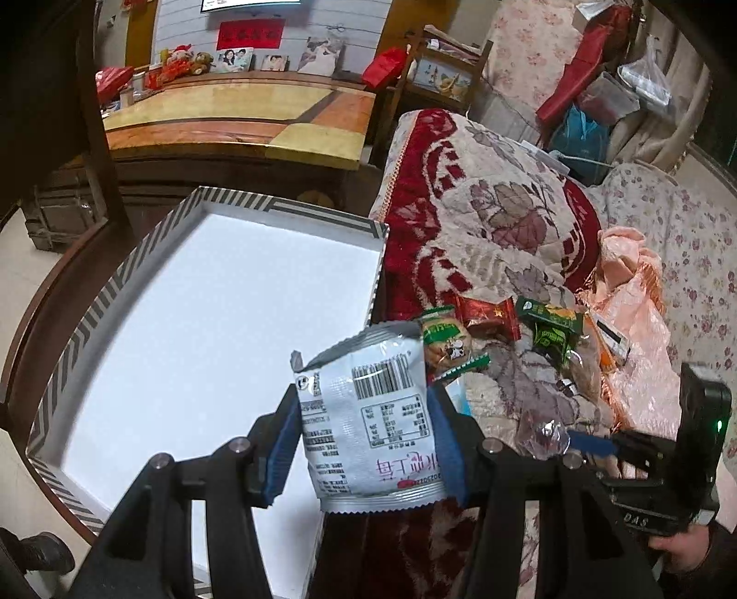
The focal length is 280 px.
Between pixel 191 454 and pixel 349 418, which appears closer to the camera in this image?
pixel 349 418

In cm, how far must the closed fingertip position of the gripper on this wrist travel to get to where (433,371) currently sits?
12.0

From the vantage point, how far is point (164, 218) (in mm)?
219

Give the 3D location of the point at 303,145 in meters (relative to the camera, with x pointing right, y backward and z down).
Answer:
(-0.107, -0.421, -0.298)

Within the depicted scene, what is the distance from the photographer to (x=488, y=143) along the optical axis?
1.519 ft

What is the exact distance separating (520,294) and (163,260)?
1.437 ft

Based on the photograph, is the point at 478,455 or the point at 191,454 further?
the point at 191,454

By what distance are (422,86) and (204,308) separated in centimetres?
143.5

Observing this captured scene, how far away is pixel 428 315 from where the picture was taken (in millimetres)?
259

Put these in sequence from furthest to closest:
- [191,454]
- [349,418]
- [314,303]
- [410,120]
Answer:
[410,120], [314,303], [191,454], [349,418]

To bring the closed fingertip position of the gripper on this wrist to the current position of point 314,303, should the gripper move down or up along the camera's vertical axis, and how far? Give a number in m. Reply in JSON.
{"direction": "up", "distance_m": 0.046}

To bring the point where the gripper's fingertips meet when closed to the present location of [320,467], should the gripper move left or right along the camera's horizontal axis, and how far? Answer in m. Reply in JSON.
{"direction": "left", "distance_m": 0.018}

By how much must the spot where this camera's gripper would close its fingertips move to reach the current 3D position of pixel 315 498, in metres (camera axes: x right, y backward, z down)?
(-0.032, -0.024, 0.084)

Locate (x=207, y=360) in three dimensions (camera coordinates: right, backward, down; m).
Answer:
(-0.121, -0.192, 0.034)

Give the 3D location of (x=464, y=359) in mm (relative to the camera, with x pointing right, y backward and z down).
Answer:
(88, -239, 38)

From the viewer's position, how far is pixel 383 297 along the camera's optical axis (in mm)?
276

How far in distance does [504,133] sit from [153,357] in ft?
5.178

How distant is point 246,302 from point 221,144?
0.368 m

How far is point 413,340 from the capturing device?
0.360 ft

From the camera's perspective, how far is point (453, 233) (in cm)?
38.0

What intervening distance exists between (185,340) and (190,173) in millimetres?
475

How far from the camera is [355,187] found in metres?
0.538

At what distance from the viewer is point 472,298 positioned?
0.924 feet

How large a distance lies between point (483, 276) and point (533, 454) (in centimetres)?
22.6

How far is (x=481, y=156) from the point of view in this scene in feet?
1.418

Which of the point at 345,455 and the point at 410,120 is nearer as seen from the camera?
the point at 345,455

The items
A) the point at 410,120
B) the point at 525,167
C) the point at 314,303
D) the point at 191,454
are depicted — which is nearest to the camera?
the point at 191,454
